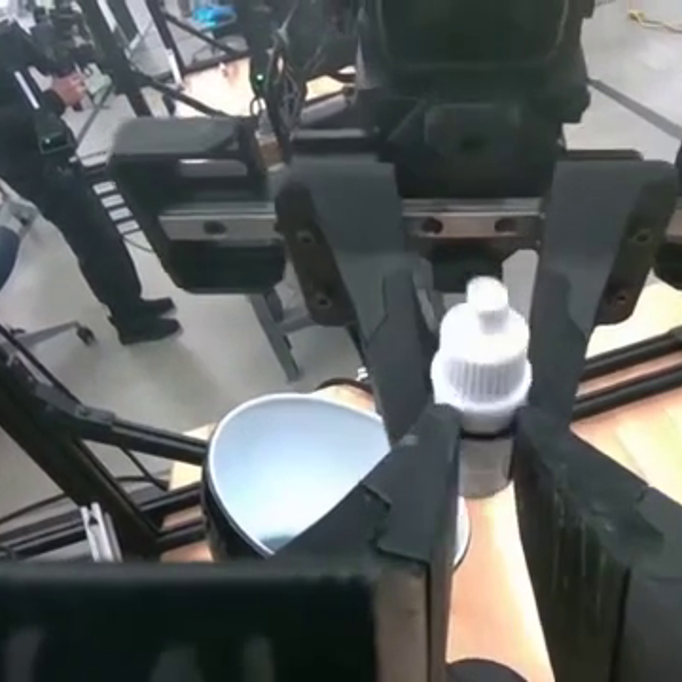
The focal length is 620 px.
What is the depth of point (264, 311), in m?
2.122
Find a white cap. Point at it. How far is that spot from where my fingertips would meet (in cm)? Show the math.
Where the fingertips would meet: at (488, 445), depth ~ 10.9 cm
White cap: at (482, 366), depth ~ 9.9 cm
Forward = object depth - fingertip depth = 9.9 - 10.9 = -1.0 cm
Right of the fingertips ~ -0.2 cm
Down from the fingertips ~ -1.4 cm
Total distance = sqrt(forward**2 + right**2 + down**2) = sqrt((-1.0)**2 + (-0.2)**2 + (-1.4)**2) = 1.7 cm
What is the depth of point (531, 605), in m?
0.579
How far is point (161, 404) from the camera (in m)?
2.251
